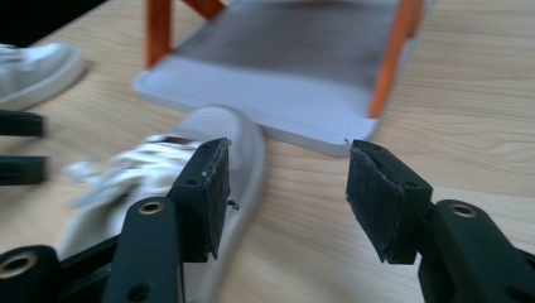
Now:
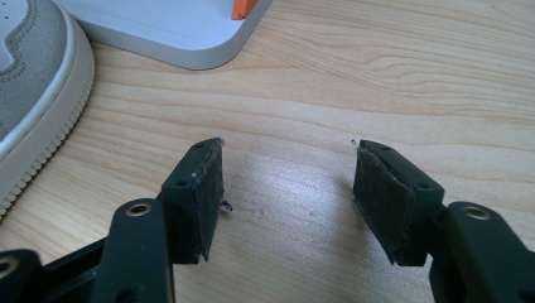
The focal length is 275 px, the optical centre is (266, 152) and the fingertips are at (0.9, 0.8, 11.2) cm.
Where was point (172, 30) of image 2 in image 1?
[321, 128]
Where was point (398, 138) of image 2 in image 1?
[531, 219]
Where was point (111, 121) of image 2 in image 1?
[284, 198]
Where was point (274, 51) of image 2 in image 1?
[401, 139]
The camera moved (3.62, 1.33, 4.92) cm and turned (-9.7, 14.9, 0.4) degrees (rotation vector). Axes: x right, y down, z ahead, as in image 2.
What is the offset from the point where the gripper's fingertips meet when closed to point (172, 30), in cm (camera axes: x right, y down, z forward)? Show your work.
In image 1: (321, 128)
Lens distortion: small
With the camera's turn undone = (321, 128) rotated by (9.7, -14.9, -0.4) degrees = (249, 80)
Parallax in x = 249 - 172 = 77 px
Pixels from centre = 249 - 266 = -17 px
Depth = (focal length · move right - pixels from centre · move ahead) / parallax = (275 · 3.62 - (-17) · 4.92) / 77 = (995.5 - (-83.64)) / 77 = 1079.14 / 77 = 14.0 cm
Right of the camera = (x - centre x) · depth / focal length = (172 - 266) · 14.0 / 275 = -4.8 cm
Down from the camera = (y - centre y) · depth / focal length = (30 - 152) · 14.0 / 275 = -6.2 cm
From the fingertips = (right, down, depth) - fingertips = (-4.8, -6.2, 14.0) - (0.9, 0.8, 11.2) = (-5.7, -7.0, 2.8) cm
Would the fingertips close on that exact spot? no
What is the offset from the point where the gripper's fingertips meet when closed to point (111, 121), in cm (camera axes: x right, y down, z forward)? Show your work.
In image 1: (284, 198)
Lens distortion: small
With the camera's turn undone = (284, 198) rotated by (9.7, -14.9, -0.4) degrees = (212, 151)
Parallax in x = 212 - 111 = 101 px
Pixels from centre = 212 - 266 = -54 px
Depth = (focal length · move right - pixels from centre · move ahead) / parallax = (275 · 3.62 - (-54) · 4.92) / 101 = (995.5 - (-265.68)) / 101 = 1261.18 / 101 = 12.5 cm
Right of the camera = (x - centre x) · depth / focal length = (111 - 266) · 12.5 / 275 = -7.0 cm
Down from the camera = (y - centre y) · depth / focal length = (121 - 152) · 12.5 / 275 = -1.4 cm
From the fingertips = (right, down, depth) - fingertips = (-7.0, -1.4, 12.5) - (0.9, 0.8, 11.2) = (-7.9, -2.2, 1.3) cm
Would the fingertips close on that exact spot? no
